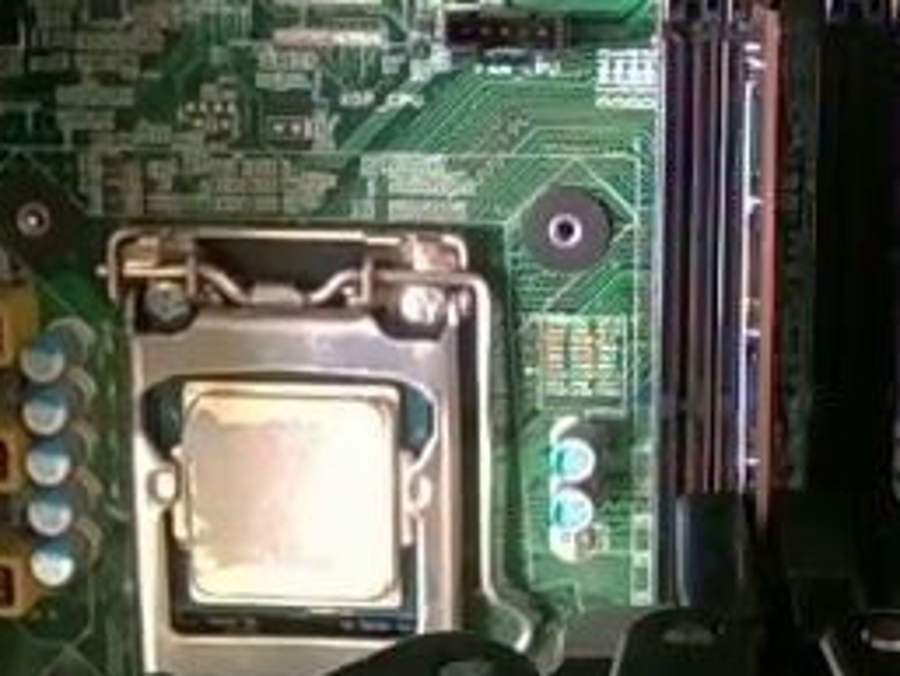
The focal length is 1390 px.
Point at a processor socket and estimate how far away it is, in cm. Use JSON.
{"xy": [285, 523], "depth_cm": 19.4}
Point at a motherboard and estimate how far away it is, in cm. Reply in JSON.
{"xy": [106, 295], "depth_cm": 19.5}
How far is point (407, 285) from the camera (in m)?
0.192
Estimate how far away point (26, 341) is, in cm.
19.2
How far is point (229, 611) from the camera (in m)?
0.198
